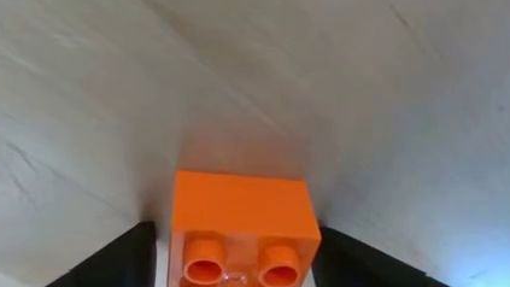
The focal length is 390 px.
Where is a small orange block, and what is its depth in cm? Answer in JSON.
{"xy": [245, 229], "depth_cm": 8.5}
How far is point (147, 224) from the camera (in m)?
0.101
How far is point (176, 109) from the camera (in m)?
0.089
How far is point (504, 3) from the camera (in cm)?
7.5
